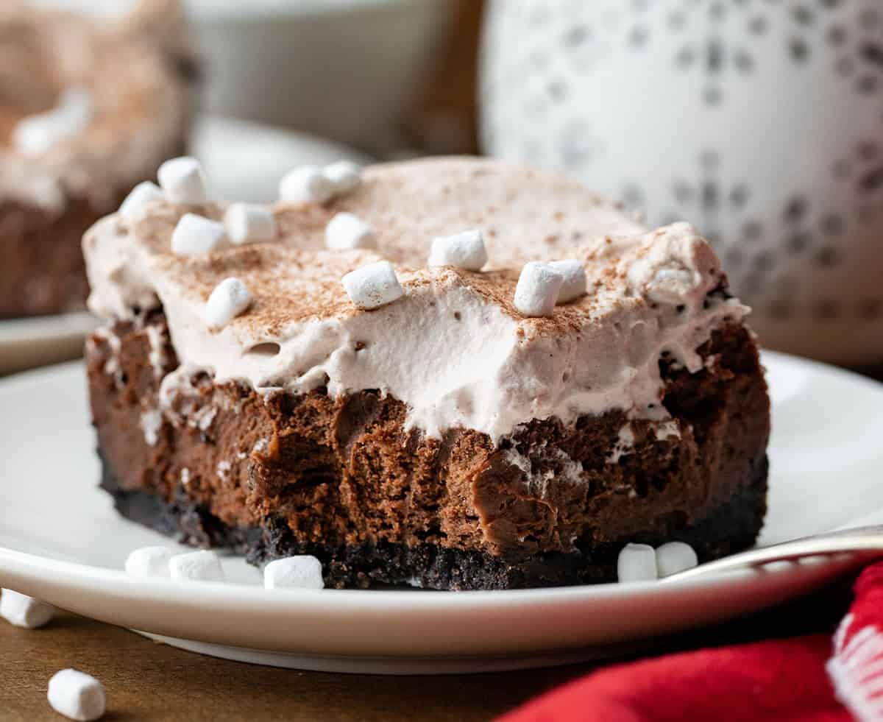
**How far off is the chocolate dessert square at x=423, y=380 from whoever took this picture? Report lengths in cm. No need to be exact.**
25

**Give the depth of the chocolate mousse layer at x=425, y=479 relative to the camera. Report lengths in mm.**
251

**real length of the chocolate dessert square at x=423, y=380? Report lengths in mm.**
82

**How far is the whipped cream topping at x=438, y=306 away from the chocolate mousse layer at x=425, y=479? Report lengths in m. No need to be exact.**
0.02

